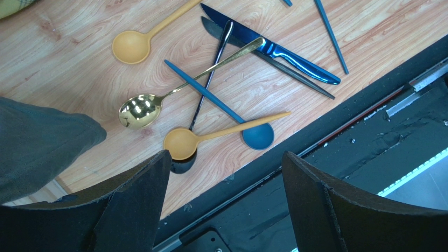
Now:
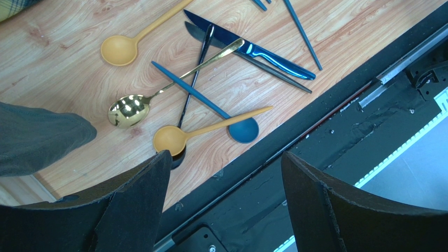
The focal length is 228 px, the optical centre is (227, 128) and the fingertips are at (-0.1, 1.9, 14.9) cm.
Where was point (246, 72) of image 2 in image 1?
[265, 73]
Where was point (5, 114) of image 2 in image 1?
[13, 119]
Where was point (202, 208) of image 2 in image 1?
[211, 210]
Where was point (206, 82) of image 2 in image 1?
[222, 83]
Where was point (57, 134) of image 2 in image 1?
[64, 142]
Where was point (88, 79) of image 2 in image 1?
[100, 76]
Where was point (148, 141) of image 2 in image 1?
[159, 142]
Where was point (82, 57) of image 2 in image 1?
[94, 52]
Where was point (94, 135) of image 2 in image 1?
[103, 137]
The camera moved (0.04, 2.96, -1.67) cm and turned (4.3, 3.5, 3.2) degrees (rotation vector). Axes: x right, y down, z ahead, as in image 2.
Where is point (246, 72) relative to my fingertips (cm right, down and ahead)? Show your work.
Same point in image 1: (265, 73)
Lens distortion: small
With the camera's turn undone = (265, 73) rotated by (-4.3, -3.5, -3.2) degrees = (248, 90)
Disparity in y = 90 − 72 = 18 px
Pixels from centre = 90 − 128 = -38 px
Depth = (focal length × move down − pixels from centre × move ahead) ÷ disparity = (228 × 2.96 − (-38) × (-1.67)) ÷ 18 = (674.88 − 63.46) ÷ 18 = 611.42 ÷ 18 = 34.0 cm
Right of the camera = (x − centre x) × depth ÷ focal length = (246 − 227) × 34.0 ÷ 228 = 2.8 cm
Down from the camera = (y − centre y) × depth ÷ focal length = (72 − 128) × 34.0 ÷ 228 = -8.4 cm
Offset = (right, down, depth) − fingertips = (2.8, -8.4, 34.0) − (-0.1, 1.9, 14.9) = (2.9, -10.3, 19.1) cm
Between the fingers? no
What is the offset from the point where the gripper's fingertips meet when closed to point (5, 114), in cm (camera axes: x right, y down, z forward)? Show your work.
Same point in image 1: (13, 119)
Lens distortion: small
With the camera's turn undone = (13, 119) rotated by (-4.3, -3.5, -3.2) degrees = (-15, 149)
Disparity in y = 149 − 114 = 35 px
Pixels from centre = 149 − 128 = 21 px
Depth = (focal length × move down − pixels from centre × move ahead) ÷ disparity = (228 × 2.96 − 21 × (-1.67)) ÷ 35 = (674.88 − (-35.07)) ÷ 35 = 709.95 ÷ 35 = 20.3 cm
Right of the camera ≈ -20.0 cm
Down from the camera ≈ -1.2 cm
Offset = (right, down, depth) − fingertips = (-20.0, -1.2, 20.3) − (-0.1, 1.9, 14.9) = (-19.9, -3.1, 5.4) cm
Between the fingers? no
